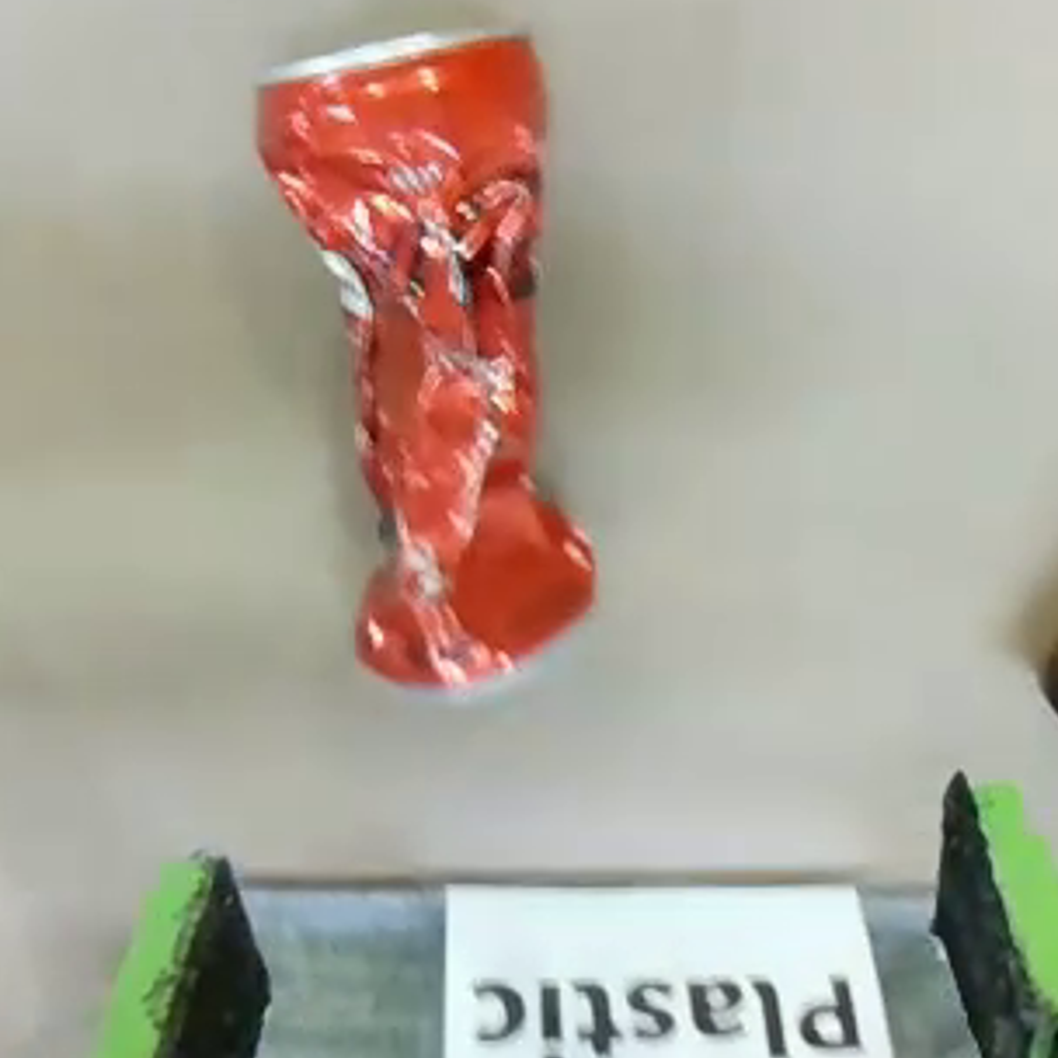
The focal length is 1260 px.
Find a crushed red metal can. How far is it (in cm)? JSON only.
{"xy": [401, 144], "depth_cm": 19.5}
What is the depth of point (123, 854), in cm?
30.3
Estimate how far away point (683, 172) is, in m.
0.25
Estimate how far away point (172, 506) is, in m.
0.27
